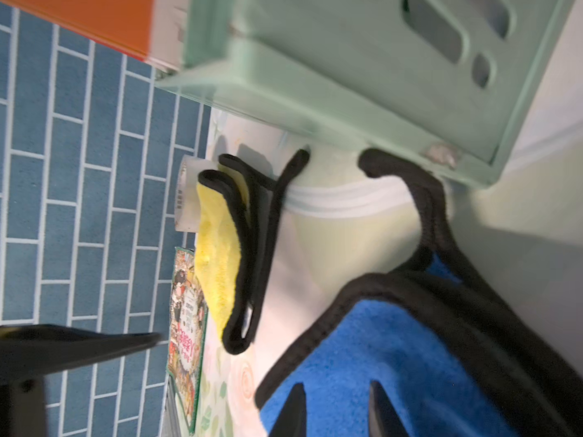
State whether the tape roll appears left or right of the gripper. Answer: Easy: left.
In which lateral direction, left or right, does the yellow plush cloth seen at [216, 260] sit relative to the gripper? Answer: Pretty sure it's left.
How deep is the yellow plush cloth seen at [216, 260] relative to the fingertips, in the gripper's pointing direction? Answer: About 185mm along the axis.
